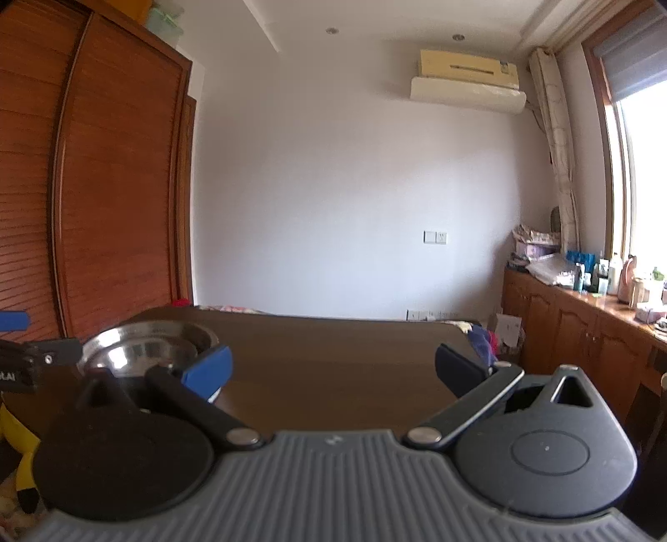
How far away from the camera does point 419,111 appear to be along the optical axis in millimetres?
1897

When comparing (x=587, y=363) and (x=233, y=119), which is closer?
(x=587, y=363)

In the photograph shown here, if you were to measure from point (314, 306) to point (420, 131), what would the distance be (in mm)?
1464

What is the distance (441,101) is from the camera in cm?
182.9

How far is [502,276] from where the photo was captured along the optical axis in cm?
200.7

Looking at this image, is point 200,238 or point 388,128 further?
point 200,238

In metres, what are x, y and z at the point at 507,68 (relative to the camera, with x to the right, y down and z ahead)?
(1.196, -1.466, 1.580)

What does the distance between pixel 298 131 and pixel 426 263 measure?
4.307ft

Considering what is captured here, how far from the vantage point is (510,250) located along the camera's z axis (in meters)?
1.967

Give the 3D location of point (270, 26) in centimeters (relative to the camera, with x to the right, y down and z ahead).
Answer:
(-49.4, -175.1, 160.6)

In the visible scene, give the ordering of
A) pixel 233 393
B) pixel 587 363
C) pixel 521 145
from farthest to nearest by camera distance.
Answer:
pixel 521 145 → pixel 587 363 → pixel 233 393

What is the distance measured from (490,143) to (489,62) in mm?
621

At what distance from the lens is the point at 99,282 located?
0.871 metres

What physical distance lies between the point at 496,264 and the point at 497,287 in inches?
6.54

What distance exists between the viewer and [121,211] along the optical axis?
96.1 centimetres

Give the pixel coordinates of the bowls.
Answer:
(141,348)

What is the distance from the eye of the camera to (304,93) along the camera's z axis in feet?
6.483

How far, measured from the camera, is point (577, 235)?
1481 mm
